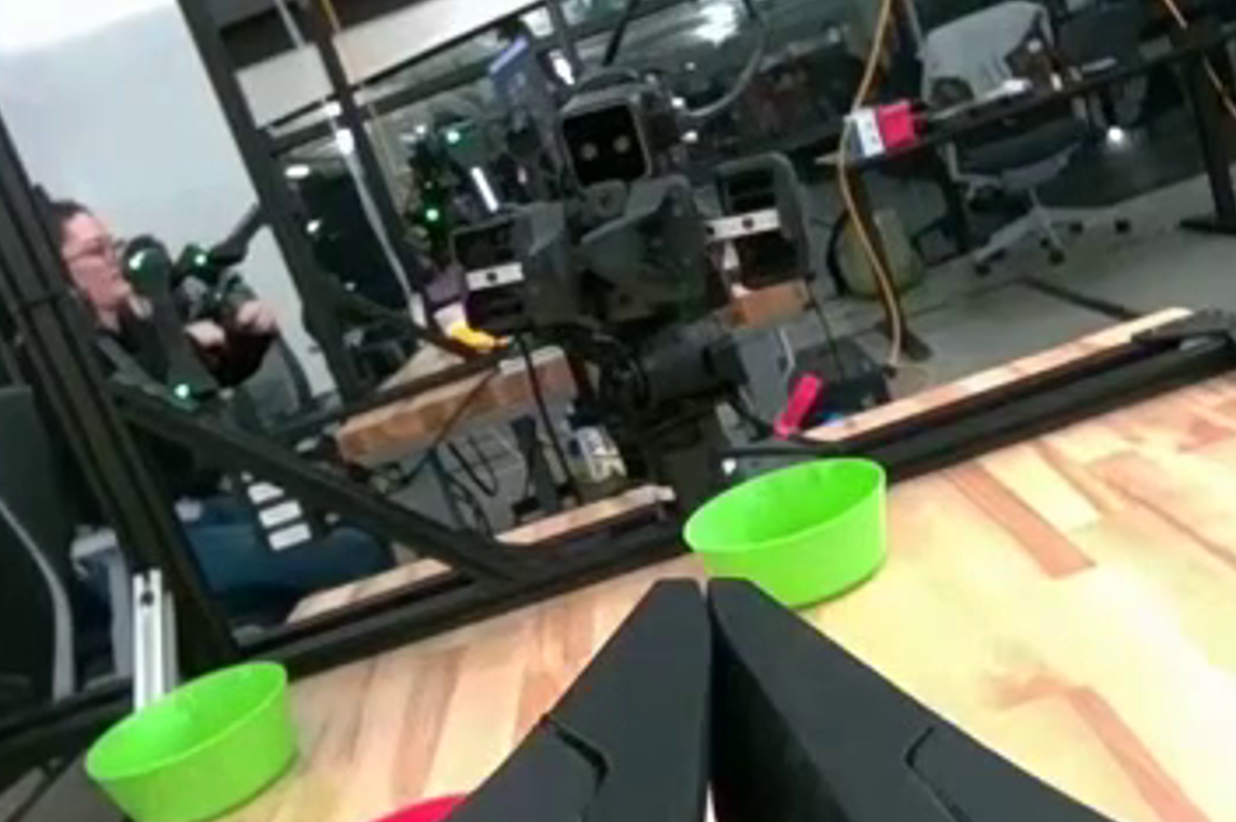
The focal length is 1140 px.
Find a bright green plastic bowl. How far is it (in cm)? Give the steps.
Location: (817, 536)
Opposite edges: (706, 559), (882, 515)
Size in the image = √((882 − 706)² + (559 − 515)²) = 181 px
True size ≈ 9.7 cm
Depth = focal length × true size / size in the image = 1140 × 9.7 / 181 = 61.1 cm
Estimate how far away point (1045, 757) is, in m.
0.42
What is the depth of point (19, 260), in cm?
70.9
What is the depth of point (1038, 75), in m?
3.54
